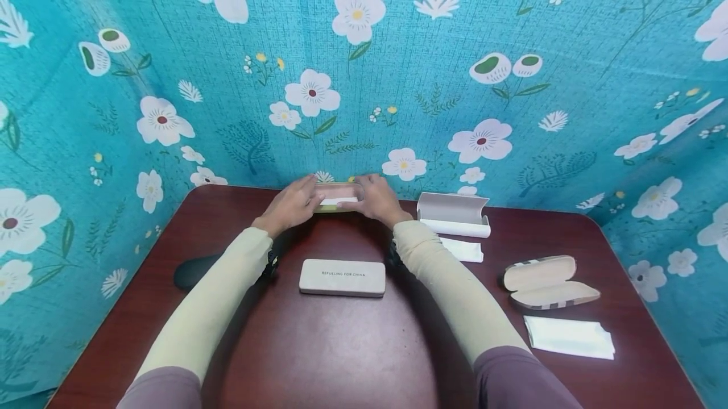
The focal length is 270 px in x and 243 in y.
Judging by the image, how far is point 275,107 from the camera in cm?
47.5

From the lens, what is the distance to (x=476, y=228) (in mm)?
591

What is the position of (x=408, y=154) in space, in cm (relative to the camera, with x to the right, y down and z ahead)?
(10.5, -11.7, 55.9)

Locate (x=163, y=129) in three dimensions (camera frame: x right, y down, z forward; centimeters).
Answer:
(-39.8, -17.0, 54.9)

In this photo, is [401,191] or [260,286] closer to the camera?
[260,286]

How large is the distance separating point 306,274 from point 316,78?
1.246 feet

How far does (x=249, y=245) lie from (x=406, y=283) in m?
0.316

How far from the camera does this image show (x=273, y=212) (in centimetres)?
48.1

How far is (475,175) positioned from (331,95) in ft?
1.173

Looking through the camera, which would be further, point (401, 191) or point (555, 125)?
point (401, 191)

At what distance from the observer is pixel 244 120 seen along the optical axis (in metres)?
0.506

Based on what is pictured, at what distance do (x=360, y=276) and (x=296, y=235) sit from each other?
17.7cm

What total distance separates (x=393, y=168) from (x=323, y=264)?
273 millimetres

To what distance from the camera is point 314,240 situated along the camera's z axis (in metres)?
0.584

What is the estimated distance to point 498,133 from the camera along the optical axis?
19.44 inches

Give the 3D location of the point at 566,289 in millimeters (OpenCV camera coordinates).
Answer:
(395, 179, 510)

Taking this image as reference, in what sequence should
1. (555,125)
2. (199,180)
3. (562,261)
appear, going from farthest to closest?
(199,180) > (562,261) > (555,125)

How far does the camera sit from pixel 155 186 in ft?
1.788

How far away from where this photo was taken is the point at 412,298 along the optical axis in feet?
1.712

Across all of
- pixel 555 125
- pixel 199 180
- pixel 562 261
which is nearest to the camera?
pixel 555 125

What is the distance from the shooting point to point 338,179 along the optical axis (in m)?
0.641

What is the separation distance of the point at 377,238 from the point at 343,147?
0.235 m

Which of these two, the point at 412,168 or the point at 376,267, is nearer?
the point at 376,267
